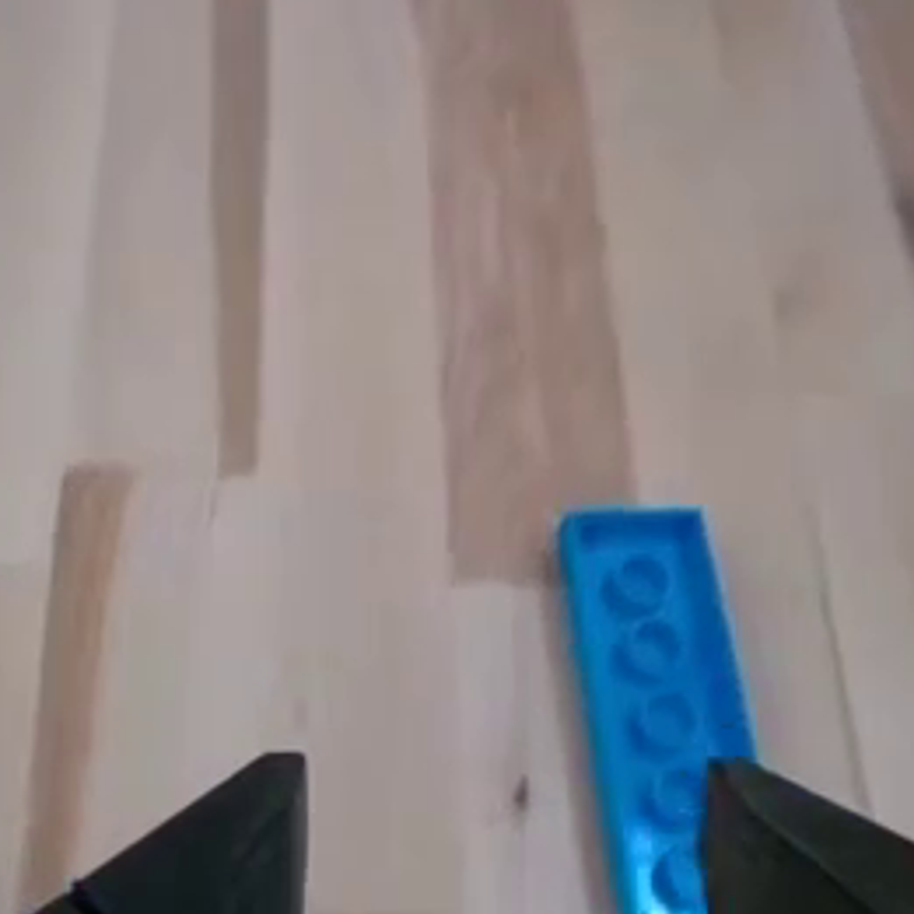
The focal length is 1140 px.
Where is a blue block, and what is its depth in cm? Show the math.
Pixel: (653, 639)
Edges: (588, 742), (747, 717)
Apparent size = √((747 − 588)² + (742 − 717)²) = 161 px
Real size ≈ 3.4 cm
Distance from the camera = focal length × real size ÷ apparent size = 1140 × 3.4 ÷ 161 = 24.1 cm
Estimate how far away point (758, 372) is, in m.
0.292
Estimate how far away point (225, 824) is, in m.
0.087
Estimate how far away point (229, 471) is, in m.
0.262
